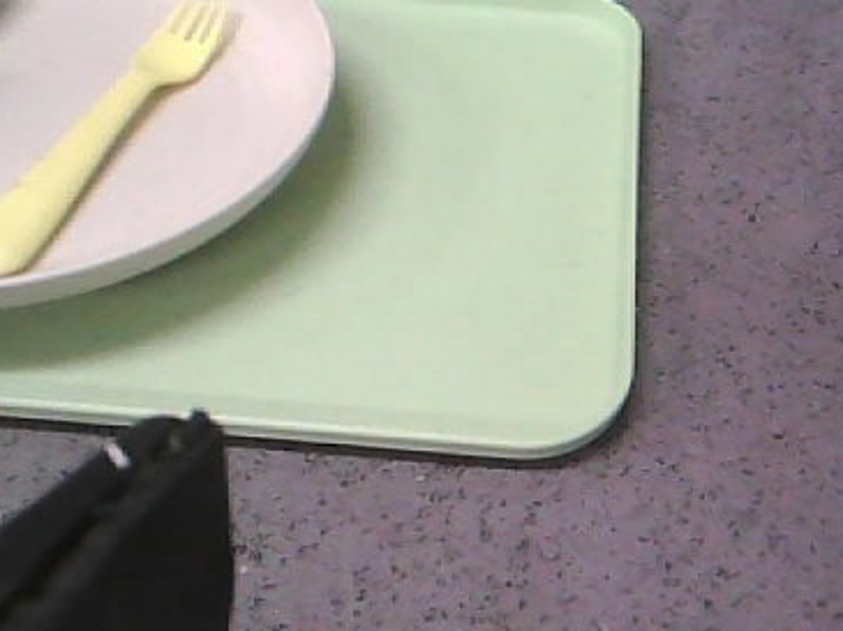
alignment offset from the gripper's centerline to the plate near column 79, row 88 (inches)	8.0 to the left / 2.4 down
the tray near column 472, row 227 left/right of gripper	left
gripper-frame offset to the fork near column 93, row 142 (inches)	7.3 to the left / 2.9 down / 12.7 forward
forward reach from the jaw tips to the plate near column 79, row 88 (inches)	14.1
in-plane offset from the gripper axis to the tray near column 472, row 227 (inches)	1.4 to the left / 3.7 down
